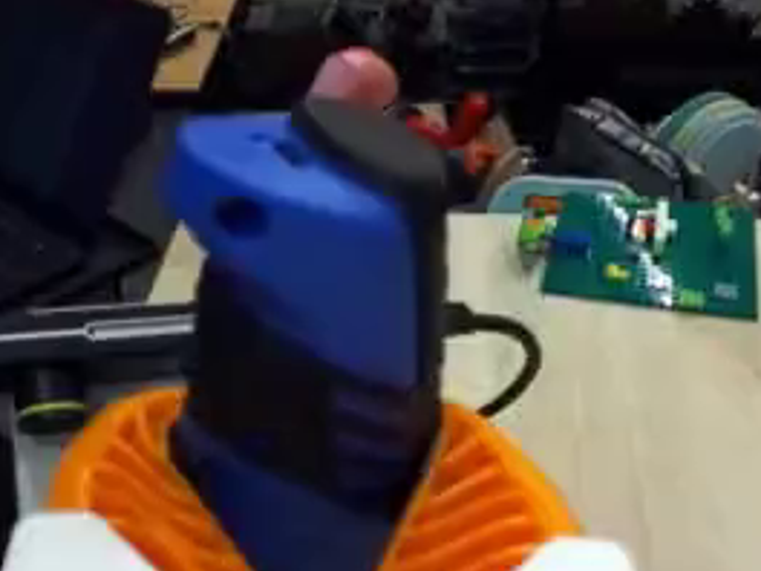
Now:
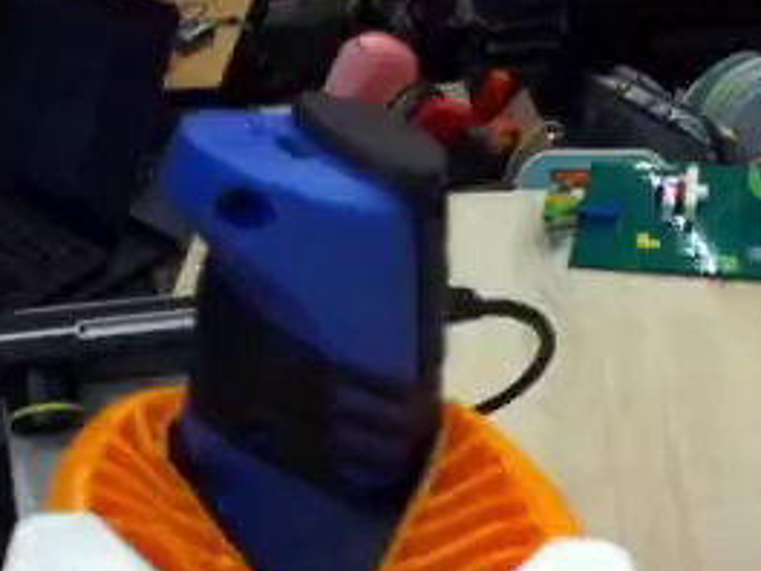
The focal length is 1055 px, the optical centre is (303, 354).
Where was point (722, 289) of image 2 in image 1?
[686, 322]
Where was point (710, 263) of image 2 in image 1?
[676, 296]
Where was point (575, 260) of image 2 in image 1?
[546, 286]
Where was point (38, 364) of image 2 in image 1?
[48, 364]
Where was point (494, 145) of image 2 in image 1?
[470, 167]
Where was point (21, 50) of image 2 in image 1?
[7, 43]
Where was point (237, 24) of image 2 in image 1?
[218, 29]
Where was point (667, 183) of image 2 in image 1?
[637, 215]
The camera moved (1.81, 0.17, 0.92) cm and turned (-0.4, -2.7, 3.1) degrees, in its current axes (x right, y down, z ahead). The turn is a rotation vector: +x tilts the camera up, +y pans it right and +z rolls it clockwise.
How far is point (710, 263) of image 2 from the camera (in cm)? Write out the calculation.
Match in image 1: (676, 296)
Lens distortion: small
Without the rotation = (676, 296) rotated by (0.4, 2.7, -3.1) degrees = (729, 266)
Shift in x = 729 - 710 = 19 px
Pixels from centre = 729 - 303 = 426 px
Depth = (focal length * move right - pixels from centre * move ahead) / shift = (1055 * 1.81 - 426 * 0.92) / 19 = (1909.55 - 391.92) / 19 = 1517.63 / 19 = 79.9 cm
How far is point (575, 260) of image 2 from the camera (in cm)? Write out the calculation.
Match in image 1: (546, 286)
Lens distortion: small
Without the rotation = (546, 286) rotated by (0.4, 2.7, -3.1) degrees = (595, 263)
Shift in x = 595 - 575 = 20 px
Pixels from centre = 595 - 303 = 292 px
Depth = (focal length * move right - pixels from centre * move ahead) / shift = (1055 * 1.81 - 292 * 0.92) / 20 = (1909.55 - 268.64) / 20 = 1640.91 / 20 = 82.0 cm
